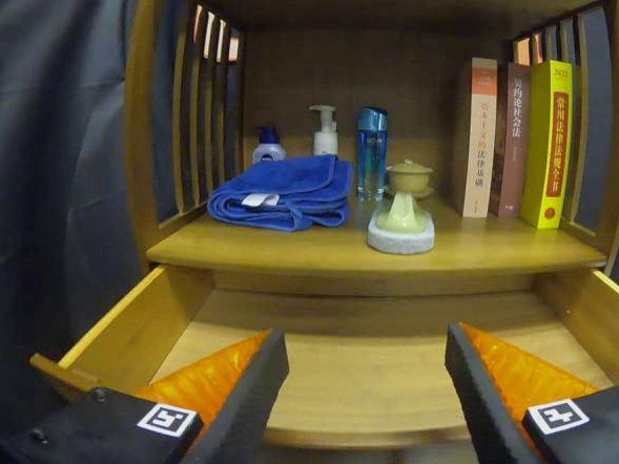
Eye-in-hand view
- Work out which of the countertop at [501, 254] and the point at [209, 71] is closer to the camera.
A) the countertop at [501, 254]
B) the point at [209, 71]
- A
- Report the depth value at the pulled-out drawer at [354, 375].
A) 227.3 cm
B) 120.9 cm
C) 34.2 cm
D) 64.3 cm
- C
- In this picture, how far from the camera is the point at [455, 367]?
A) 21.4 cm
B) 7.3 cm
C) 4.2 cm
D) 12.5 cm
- D
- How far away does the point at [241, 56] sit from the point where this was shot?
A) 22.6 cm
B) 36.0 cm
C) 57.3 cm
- C
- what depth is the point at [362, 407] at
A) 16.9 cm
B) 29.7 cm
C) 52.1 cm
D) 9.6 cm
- B
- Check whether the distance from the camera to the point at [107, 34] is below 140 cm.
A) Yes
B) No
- A
